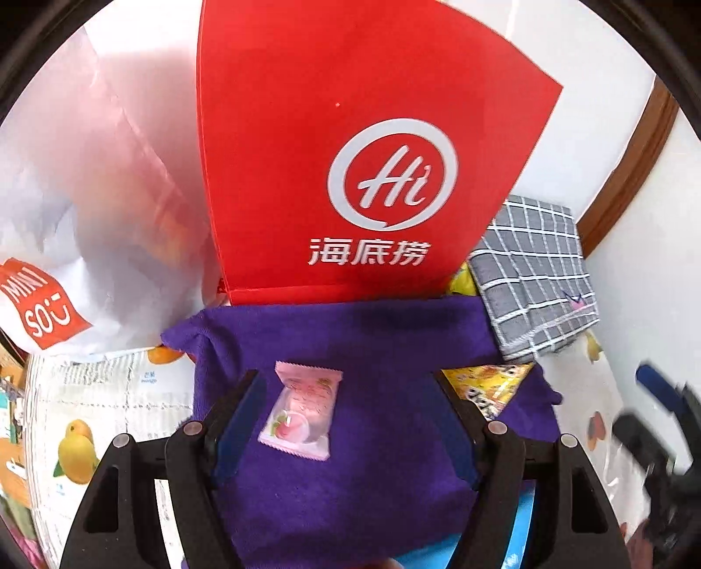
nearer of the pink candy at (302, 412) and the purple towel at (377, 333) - The pink candy.
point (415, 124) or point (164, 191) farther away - Point (164, 191).
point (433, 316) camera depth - 10.3 inches.
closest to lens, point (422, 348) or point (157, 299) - Point (157, 299).
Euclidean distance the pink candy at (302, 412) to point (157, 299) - 5.4 inches.
